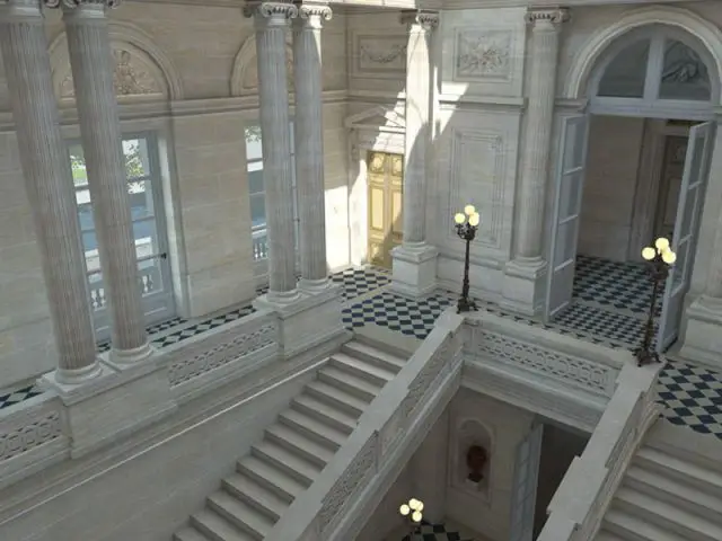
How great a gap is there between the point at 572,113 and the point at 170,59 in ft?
19.9

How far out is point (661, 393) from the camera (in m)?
8.59

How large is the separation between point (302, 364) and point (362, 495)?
219 cm

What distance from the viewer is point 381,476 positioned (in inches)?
322

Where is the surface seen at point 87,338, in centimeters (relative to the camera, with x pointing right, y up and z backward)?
(-302, -75, -717)

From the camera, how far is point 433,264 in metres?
11.9

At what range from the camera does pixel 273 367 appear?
9.12 meters

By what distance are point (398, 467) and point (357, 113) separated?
679 cm

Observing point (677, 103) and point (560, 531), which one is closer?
point (560, 531)

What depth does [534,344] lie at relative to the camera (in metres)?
8.71

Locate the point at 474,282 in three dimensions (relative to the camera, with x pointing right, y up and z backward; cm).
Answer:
(201, -21, -1150)

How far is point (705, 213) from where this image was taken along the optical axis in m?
9.11

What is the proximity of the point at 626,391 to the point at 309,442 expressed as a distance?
415 centimetres

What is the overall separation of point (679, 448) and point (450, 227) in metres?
5.37

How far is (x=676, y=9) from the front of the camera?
861cm

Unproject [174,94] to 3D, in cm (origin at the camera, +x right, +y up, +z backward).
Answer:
(-276, 261, -961)

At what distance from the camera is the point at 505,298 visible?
35.9 feet

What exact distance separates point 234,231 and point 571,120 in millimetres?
5648

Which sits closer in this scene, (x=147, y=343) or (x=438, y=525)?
(x=147, y=343)

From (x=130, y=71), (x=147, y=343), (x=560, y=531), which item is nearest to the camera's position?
(x=560, y=531)

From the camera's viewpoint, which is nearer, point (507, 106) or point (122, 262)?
point (122, 262)

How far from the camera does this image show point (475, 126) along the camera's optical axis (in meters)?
10.8

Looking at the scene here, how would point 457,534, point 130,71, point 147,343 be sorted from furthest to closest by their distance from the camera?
point 457,534 → point 130,71 → point 147,343
